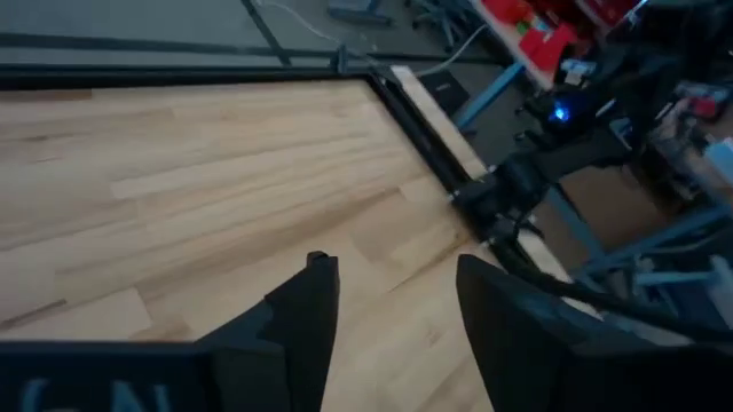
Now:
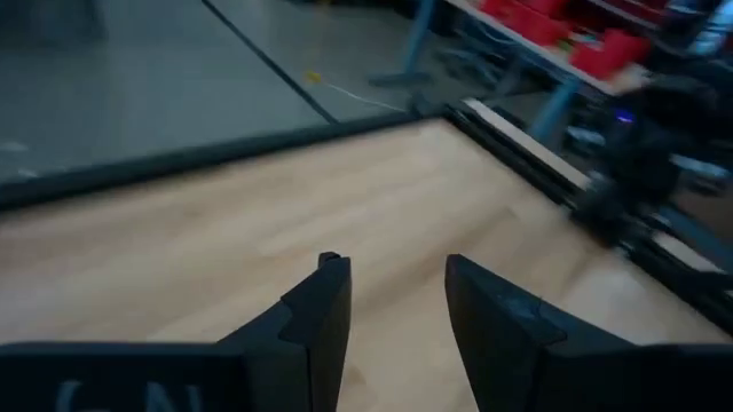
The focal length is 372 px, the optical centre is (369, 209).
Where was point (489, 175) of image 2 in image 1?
[391, 150]
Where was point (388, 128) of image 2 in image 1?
[302, 82]
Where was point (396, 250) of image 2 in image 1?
[269, 212]
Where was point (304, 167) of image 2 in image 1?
[192, 109]
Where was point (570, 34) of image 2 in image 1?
[531, 17]
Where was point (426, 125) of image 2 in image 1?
[344, 85]
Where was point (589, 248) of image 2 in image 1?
[460, 236]
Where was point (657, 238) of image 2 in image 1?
[520, 236]
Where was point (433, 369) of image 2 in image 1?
hidden
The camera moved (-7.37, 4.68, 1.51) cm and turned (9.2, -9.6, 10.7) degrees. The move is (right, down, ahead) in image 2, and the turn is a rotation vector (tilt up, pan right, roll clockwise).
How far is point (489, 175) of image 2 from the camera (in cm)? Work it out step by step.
In image 1: (391, 150)
Lens distortion: small
Without the rotation = (391, 150) rotated by (-9.2, 9.6, -10.7) degrees = (448, 200)
Parallax in x = 448 − 489 = -41 px
Pixels from centre = 448 − 369 = 79 px
Depth = (focal length × move right − pixels from centre × move ahead) / parallax = (372 × (-7.37) − 79 × 1.51) / (-41) = (-2741.64 − 119.29) / (-41) = -2860.93 / (-41) = 69.8 cm
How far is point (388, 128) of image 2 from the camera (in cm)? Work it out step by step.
In image 1: (302, 82)
Lens distortion: small
Without the rotation = (302, 82) rotated by (-9.2, 9.6, -10.7) degrees = (350, 155)
Parallax in x = 350 − 388 = -38 px
Pixels from centre = 350 − 369 = -19 px
Depth = (focal length × move right − pixels from centre × move ahead) / parallax = (372 × (-7.37) − (-19) × 1.51) / (-38) = (-2741.64 − (-28.69)) / (-38) = -2712.95 / (-38) = 71.4 cm
